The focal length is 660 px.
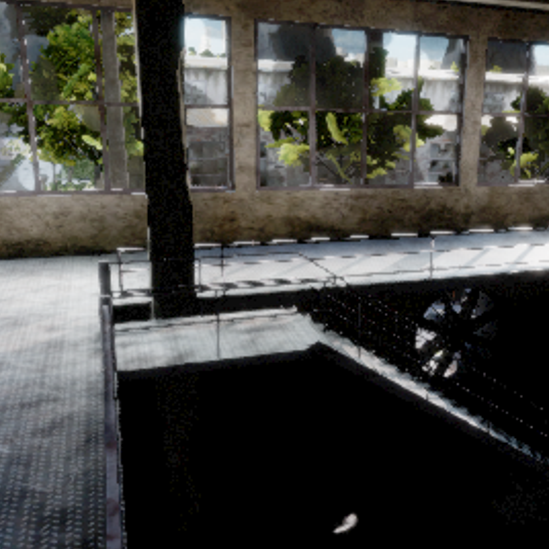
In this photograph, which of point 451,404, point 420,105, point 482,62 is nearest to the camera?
point 451,404

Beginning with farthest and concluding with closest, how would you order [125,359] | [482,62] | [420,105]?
[420,105]
[482,62]
[125,359]

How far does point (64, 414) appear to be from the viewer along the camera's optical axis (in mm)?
5663

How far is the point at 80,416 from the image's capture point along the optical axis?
562 cm

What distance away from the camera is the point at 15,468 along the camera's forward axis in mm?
4936

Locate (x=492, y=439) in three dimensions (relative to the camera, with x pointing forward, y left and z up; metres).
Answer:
(7.75, -2.73, -2.04)

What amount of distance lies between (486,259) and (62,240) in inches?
256

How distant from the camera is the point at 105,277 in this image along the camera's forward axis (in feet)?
24.4

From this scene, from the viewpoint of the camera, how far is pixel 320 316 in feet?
38.5

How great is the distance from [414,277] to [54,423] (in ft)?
17.7

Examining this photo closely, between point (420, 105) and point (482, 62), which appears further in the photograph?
point (420, 105)

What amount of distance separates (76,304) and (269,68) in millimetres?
47668

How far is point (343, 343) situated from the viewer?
25.8 ft

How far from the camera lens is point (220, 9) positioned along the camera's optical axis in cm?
1002

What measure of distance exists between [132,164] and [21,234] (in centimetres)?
2660

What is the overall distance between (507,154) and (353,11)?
23.5 metres

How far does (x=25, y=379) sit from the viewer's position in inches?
249

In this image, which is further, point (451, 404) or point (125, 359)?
point (451, 404)

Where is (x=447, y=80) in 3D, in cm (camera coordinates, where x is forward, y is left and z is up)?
(5685, -1578, 1740)

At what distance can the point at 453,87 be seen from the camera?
57113mm

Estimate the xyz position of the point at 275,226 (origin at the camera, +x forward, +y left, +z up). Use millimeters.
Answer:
(11104, -115, 809)

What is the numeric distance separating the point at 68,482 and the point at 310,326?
11.0 ft
